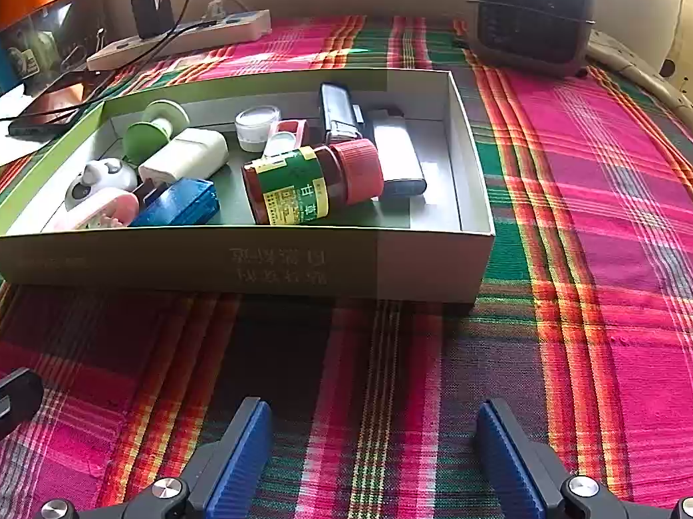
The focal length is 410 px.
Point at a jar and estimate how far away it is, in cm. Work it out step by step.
Location: (297, 186)
Edges: (248, 200), (379, 162)
Size in the image = sqrt((379 - 248)**2 + (200 - 162)**2) = 136 px
Physical size ~ 5.5 cm
Depth = focal length * physical size / size in the image = 410 * 5.5 / 136 = 16.6 cm
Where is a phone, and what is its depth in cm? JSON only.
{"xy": [75, 87], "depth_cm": 31.4}
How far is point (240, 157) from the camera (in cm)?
21.2
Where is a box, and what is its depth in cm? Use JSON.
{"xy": [423, 249], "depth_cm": 12.8}
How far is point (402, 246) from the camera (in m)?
0.127
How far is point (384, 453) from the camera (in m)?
0.117
